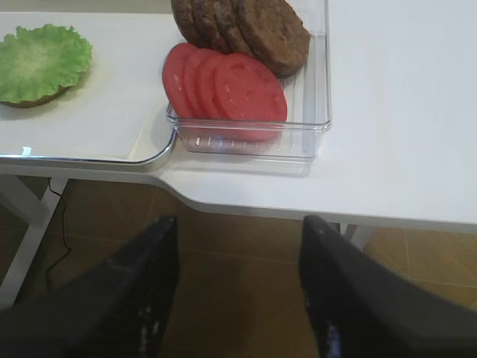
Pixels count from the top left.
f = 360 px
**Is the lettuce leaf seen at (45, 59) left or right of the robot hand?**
Left

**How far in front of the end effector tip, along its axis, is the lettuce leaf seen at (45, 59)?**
About 11.8 inches

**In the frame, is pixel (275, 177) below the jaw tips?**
No

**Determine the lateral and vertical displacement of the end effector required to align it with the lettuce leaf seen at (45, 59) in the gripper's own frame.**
8.0 inches to the left, 1.2 inches up

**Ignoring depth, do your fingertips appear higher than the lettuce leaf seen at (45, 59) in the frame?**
No

